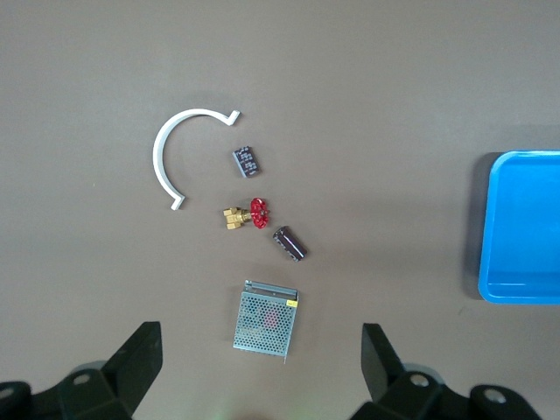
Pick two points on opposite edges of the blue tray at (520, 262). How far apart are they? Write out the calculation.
Physical span ≈ 26.2 cm
Opposite edges: (519, 151), (519, 303)
Span in the image = 303 - 151 = 152 px
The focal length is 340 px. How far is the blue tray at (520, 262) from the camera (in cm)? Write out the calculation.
Depth = focal length * physical span / span in the image = 340 * 26.2 / 152 = 58.6 cm
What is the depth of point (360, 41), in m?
0.550
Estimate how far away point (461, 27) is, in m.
0.543
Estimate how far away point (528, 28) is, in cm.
54.1
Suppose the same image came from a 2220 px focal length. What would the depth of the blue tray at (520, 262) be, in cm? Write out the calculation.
Depth = focal length * physical span / span in the image = 2220 * 26.2 / 152 = 382.7 cm
